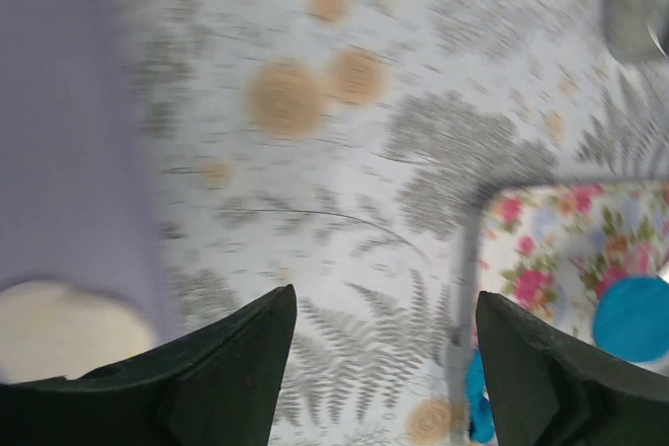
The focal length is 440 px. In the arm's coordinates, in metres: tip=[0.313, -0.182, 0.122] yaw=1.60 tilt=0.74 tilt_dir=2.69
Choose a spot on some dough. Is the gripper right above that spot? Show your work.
Dough: pixel (54, 331)
Spot straight below the gripper: (308, 239)
Offset right in the image ≈ -0.125 m
Offset up in the image ≈ -0.033 m
Image right, in the arm's axes = (cos(yaw), sin(yaw)) = (cos(1.60), sin(1.60)) = (-0.029, 1.000)
Image up, in the arm's axes = (-sin(yaw), cos(yaw)) = (-1.000, -0.029)
Move = offset right · image right + offset up · image up = -0.125 · (-0.029, 1.000) + (-0.033) · (-1.000, -0.029) = (0.037, -0.124) m
Target = tip + move = (0.313, -0.182) + (0.037, -0.124) = (0.350, -0.306) m
Length of the move = √(0.037² + (-0.124)²) = 0.129 m
Lined up (within 0.02 m)? 0.129 ≥ 0.02, so no
